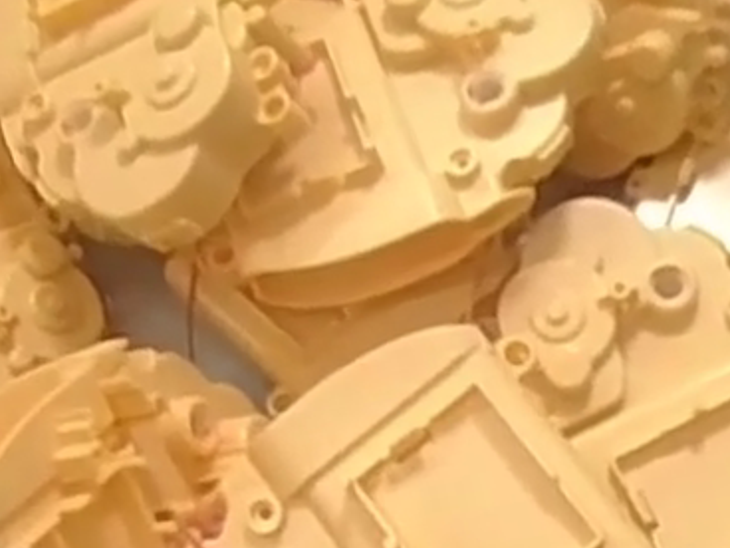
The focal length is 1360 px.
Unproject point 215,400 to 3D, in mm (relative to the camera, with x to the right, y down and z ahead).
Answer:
(-35, 29, 313)

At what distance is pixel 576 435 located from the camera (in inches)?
12.40

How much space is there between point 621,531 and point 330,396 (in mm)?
64

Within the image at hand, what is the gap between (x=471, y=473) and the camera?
0.269m

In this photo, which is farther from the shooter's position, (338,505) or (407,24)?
(407,24)

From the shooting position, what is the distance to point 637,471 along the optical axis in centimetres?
31.2

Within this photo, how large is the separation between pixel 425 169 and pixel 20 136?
3.78 inches

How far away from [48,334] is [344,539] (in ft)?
0.338

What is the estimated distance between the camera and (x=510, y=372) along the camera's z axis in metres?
0.276

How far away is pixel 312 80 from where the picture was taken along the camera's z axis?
32.3cm

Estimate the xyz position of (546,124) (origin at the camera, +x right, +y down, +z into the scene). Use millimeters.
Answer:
(42, -35, 314)

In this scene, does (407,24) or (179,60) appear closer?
(179,60)

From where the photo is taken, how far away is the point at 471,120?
12.39 inches

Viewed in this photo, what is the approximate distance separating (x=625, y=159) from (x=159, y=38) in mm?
129

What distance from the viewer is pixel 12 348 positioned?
32.7 centimetres

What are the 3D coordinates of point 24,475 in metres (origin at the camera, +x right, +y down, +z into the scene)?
(-0.065, 0.038, 0.258)

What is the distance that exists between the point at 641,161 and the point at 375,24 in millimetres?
81

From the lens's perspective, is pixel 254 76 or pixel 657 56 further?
pixel 657 56

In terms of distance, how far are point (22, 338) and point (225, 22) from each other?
92mm

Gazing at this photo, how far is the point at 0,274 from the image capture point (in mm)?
335

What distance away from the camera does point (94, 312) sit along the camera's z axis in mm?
341
